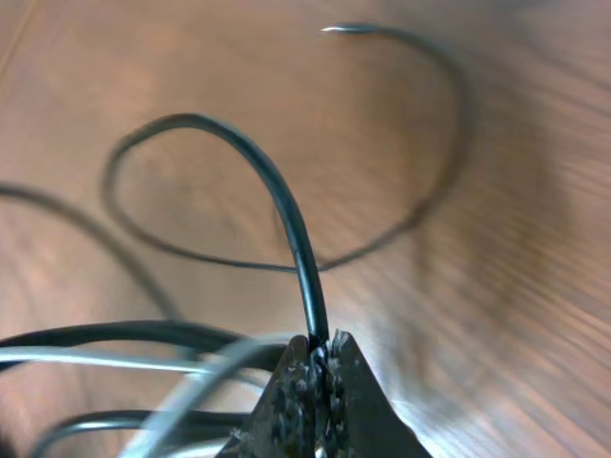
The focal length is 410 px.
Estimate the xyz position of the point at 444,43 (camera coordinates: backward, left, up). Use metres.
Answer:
(-0.302, -0.103, 0.137)

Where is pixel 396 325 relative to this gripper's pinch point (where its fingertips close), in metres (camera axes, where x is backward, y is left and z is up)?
(-0.188, -0.061, -0.032)

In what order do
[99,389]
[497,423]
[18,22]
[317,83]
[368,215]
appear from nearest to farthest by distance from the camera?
[497,423], [368,215], [317,83], [99,389], [18,22]

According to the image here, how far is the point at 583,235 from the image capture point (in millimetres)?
237

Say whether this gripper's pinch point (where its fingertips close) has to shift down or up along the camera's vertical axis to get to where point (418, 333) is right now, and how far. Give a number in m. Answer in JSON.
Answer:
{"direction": "down", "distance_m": 0.036}

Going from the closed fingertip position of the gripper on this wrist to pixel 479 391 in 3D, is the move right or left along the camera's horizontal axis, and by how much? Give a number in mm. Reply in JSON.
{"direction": "right", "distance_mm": 105}

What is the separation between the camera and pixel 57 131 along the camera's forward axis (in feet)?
1.86

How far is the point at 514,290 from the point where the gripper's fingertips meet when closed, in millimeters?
201

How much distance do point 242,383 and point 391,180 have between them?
0.643 ft

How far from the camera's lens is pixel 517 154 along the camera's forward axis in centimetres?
26.4

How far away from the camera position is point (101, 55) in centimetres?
54.6

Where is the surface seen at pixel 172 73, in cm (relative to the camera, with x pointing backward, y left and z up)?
(-46.0, 14.8, 17.4)

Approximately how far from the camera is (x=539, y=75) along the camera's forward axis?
26.5 cm

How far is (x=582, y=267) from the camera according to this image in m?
0.23

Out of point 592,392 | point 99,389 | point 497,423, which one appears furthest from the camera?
point 99,389

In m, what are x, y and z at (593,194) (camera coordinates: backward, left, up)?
(-0.238, -0.170, 0.021)

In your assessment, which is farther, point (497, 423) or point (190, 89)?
point (190, 89)

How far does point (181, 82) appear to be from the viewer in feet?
1.48

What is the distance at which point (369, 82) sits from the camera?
12.95 inches

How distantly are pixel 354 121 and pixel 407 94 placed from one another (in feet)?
0.15

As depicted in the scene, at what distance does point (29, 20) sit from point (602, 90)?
811mm

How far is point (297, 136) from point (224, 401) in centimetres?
22.8

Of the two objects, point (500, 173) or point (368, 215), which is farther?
point (368, 215)

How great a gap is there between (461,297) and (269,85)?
0.25m

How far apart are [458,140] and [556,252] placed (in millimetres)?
97

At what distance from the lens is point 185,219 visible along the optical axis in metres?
0.41

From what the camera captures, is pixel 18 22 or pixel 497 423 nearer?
pixel 497 423
